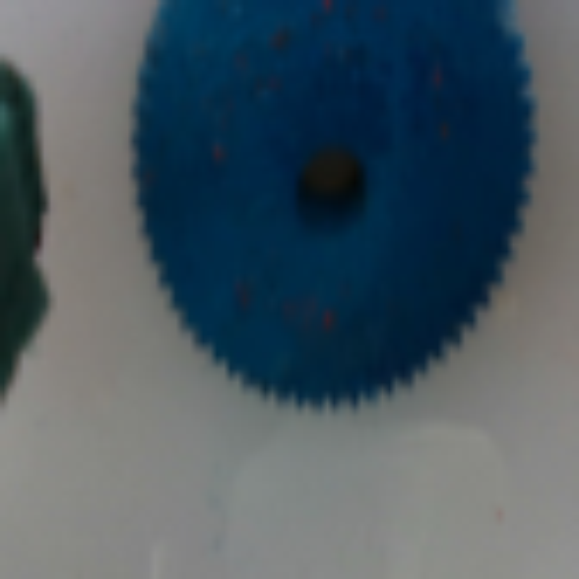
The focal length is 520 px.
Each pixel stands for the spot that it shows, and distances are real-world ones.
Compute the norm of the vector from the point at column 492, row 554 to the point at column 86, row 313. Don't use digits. Thirty-one centimetres.
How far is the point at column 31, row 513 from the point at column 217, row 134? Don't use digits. Thirty-three centimetres.
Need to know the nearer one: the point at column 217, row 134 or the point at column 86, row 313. The point at column 217, row 134.
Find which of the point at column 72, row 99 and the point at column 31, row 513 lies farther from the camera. The point at column 31, row 513.
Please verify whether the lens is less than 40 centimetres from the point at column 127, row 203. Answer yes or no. Yes.
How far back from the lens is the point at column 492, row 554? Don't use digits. Thirty-two centimetres.
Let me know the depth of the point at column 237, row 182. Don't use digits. Twenty-five centimetres.
